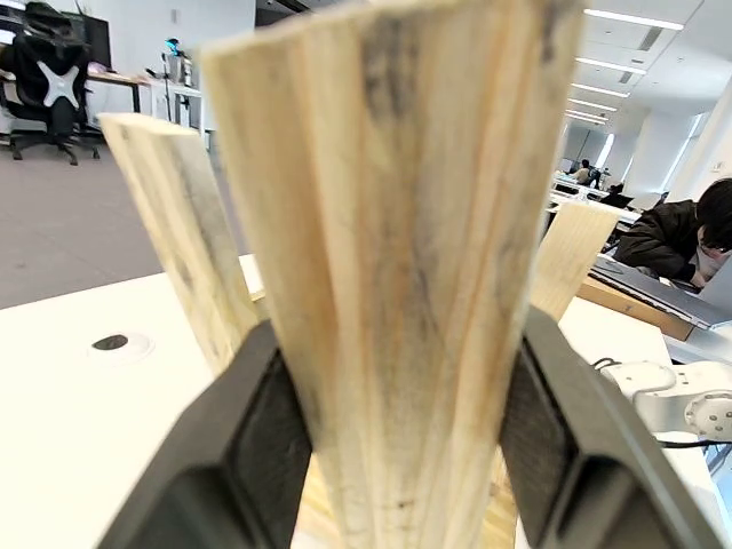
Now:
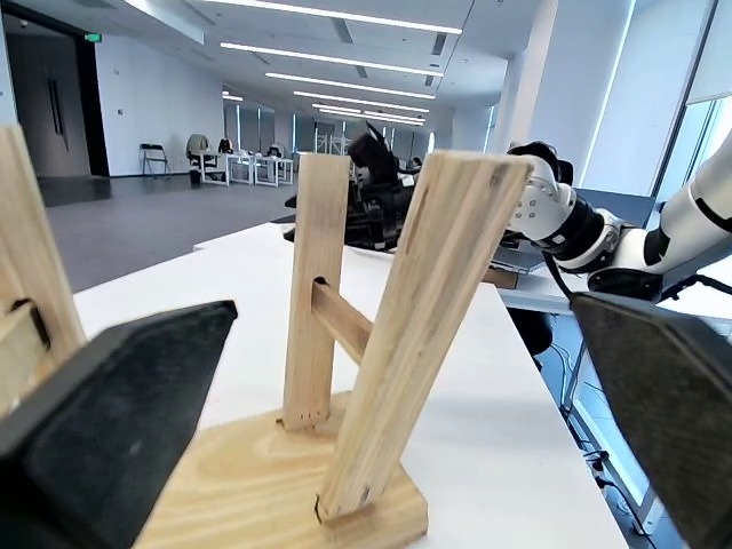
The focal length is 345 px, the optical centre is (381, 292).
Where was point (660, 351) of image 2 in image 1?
on the gripper
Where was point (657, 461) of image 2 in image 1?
on the gripper
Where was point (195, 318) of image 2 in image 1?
on the gripper
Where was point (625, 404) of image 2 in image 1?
on the gripper
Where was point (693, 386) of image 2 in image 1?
on the gripper
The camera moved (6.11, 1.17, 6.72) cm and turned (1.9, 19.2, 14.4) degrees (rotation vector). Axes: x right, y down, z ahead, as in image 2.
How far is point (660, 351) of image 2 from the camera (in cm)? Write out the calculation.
Match in image 1: it moves with the camera, so can't triangulate
Depth by eye ~ 6.5 cm
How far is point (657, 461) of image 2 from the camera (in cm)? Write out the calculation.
Match in image 1: it moves with the camera, so can't triangulate
Depth by eye ~ 6.6 cm
